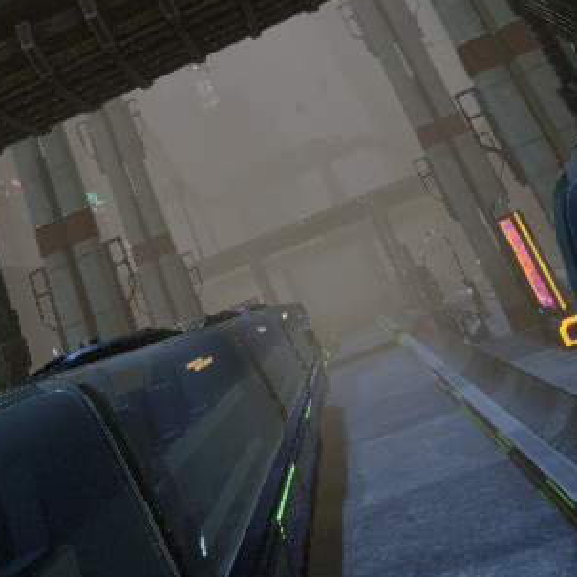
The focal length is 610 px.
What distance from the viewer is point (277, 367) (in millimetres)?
22940

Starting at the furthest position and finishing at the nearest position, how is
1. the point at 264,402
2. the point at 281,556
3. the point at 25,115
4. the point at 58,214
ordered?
the point at 58,214 > the point at 264,402 > the point at 25,115 > the point at 281,556

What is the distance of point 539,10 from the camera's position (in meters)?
11.8

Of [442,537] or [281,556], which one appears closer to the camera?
[281,556]

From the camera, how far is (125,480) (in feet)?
21.1

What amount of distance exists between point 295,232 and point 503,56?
45.9 m

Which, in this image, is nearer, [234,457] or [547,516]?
[234,457]

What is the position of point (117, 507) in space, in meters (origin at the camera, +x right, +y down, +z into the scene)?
(-1.72, 2.09, 6.38)

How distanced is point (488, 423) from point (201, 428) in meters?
12.8

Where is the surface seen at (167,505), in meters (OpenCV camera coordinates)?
(-2.25, 3.74, 11.69)

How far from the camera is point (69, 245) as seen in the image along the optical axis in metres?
20.6

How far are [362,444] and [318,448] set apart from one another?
5.45m

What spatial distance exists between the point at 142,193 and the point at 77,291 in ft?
38.6

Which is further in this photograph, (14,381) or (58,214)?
(58,214)

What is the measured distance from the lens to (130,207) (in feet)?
102

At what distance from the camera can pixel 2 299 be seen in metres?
13.4

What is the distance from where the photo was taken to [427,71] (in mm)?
29884

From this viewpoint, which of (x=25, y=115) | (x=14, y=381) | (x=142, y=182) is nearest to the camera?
(x=25, y=115)

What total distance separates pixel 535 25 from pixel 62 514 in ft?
39.5

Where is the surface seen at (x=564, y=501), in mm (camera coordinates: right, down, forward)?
(5420, 4078, 14705)

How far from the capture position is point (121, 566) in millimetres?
6380

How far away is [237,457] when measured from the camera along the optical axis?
1370 centimetres

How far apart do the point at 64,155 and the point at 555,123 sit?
16.0 metres
